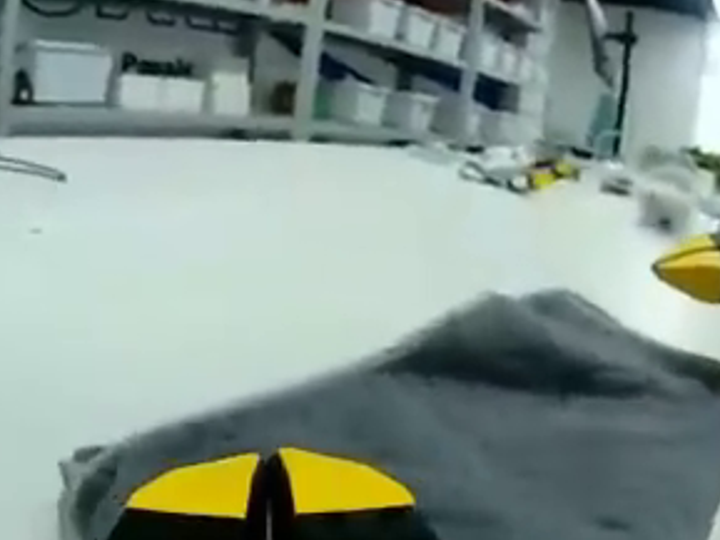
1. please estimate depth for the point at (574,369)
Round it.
25 cm.
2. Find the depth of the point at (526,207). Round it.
97 cm.
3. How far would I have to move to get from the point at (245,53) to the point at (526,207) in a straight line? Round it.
247 cm.
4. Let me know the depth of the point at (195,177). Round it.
74 cm.
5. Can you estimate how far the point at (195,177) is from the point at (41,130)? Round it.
197 cm.
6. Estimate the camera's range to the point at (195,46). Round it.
268 cm.
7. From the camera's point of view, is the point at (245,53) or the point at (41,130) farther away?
The point at (245,53).
